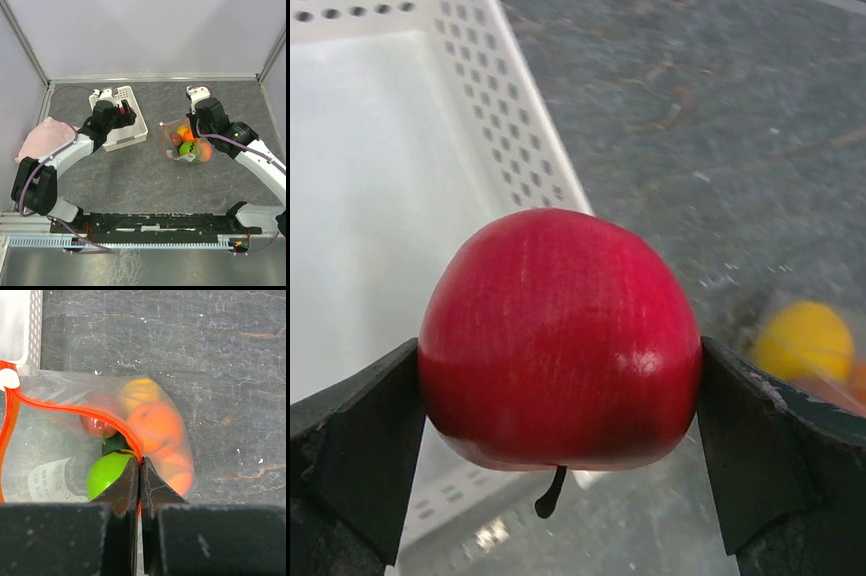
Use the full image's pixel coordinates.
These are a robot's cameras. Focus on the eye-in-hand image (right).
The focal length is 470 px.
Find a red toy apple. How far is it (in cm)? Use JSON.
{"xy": [559, 339], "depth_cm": 10.2}
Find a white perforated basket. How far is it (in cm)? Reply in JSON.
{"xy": [521, 131], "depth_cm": 25.6}
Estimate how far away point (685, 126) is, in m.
0.388
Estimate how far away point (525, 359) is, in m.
0.101
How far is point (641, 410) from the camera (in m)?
0.104
